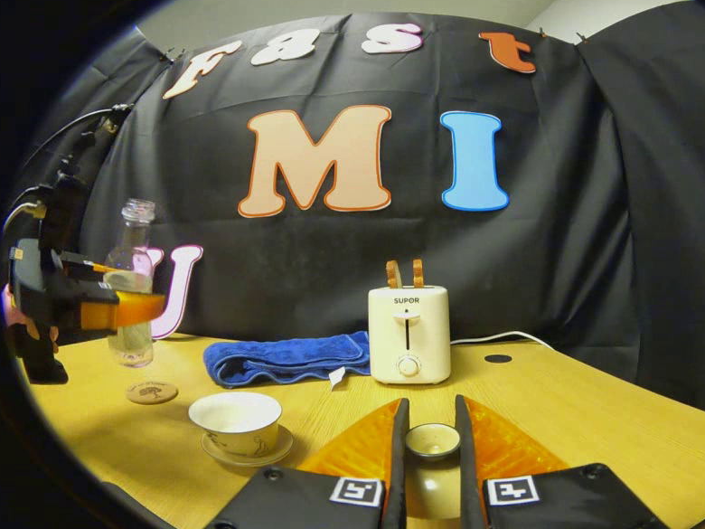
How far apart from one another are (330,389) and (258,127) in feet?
2.406

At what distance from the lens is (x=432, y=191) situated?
2.228ft

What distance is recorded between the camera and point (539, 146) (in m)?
0.623

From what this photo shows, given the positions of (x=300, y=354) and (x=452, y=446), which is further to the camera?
(x=300, y=354)

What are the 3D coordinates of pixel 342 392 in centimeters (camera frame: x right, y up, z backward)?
(-2.8, -23.2, -43.4)

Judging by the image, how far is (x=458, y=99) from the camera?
65.5 cm

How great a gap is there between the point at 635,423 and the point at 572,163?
742 mm

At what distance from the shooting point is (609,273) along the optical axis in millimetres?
559

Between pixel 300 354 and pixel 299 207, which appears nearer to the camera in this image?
pixel 300 354

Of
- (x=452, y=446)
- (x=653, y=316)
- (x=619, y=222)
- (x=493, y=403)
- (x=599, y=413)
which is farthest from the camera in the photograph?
(x=619, y=222)

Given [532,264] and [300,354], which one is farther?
[532,264]

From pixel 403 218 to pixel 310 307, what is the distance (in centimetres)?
35.2

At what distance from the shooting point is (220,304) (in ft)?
2.557

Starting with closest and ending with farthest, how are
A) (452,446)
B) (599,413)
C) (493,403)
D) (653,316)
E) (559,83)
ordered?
(452,446)
(599,413)
(493,403)
(653,316)
(559,83)

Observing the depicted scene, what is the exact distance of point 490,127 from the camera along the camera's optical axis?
0.642m

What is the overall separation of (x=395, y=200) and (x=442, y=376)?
472 millimetres

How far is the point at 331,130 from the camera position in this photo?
68.2 centimetres

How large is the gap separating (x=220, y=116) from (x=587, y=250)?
1.173 m

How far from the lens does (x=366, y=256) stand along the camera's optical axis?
72.0cm

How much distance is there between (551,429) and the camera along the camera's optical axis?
0.217 metres

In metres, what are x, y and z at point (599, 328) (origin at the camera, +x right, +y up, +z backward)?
(0.685, -0.210, -0.579)

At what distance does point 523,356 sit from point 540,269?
0.268 m

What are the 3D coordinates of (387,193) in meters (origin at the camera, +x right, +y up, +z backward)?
(0.079, 0.198, -0.688)
